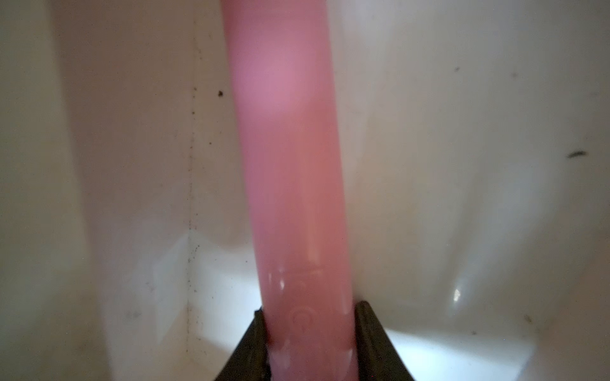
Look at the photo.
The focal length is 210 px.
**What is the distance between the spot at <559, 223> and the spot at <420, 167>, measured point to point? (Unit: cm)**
4.5

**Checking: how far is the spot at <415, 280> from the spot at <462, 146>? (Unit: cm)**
5.2

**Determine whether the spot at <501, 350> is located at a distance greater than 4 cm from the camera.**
Yes

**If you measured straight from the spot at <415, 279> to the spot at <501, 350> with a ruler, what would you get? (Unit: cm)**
4.0

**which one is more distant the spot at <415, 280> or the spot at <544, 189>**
spot at <415, 280>

